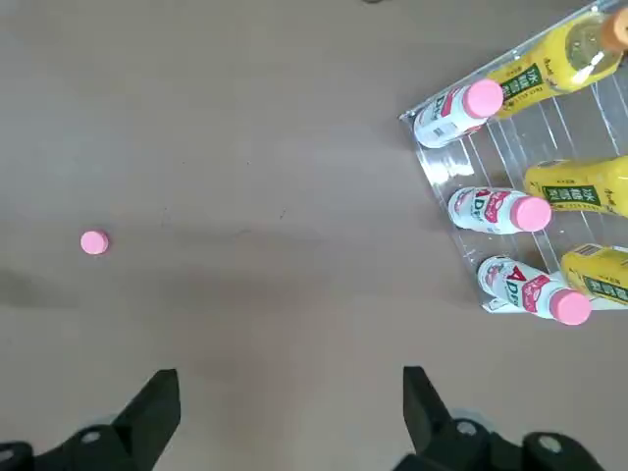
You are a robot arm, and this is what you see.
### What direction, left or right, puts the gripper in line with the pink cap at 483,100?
right

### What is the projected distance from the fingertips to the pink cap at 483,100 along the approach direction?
around 26.6 centimeters

